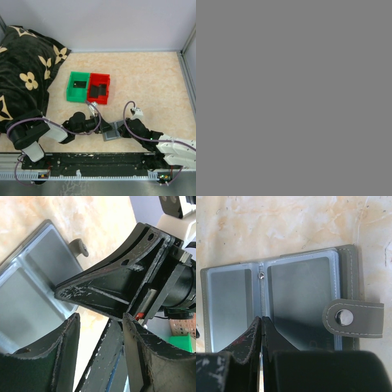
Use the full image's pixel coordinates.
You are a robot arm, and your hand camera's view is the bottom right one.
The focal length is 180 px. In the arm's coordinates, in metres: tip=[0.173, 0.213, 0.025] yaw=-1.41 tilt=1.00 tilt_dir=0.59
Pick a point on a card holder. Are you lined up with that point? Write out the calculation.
Card holder: at (298, 290)
Going straight down, the gripper lands at: (272, 317)
Offset right in the image ≈ 0.029 m
Offset up in the image ≈ 0.025 m
Image right, in the arm's axes = (cos(yaw), sin(yaw)) = (cos(-1.41), sin(-1.41)) = (0.160, -0.987)
Image up, in the arm's axes = (-sin(yaw), cos(yaw)) = (0.987, 0.160)
Move = offset right × image right + offset up × image up = 0.029 × (0.160, -0.987) + 0.025 × (0.987, 0.160) = (0.029, -0.025) m
Goal = tip + move = (0.173, 0.213) + (0.029, -0.025) = (0.202, 0.188) m
Length of the move = √(0.029² + (-0.025)²) = 0.038 m
Lined up (within 0.02 m)? 0.038 ≥ 0.02, so no
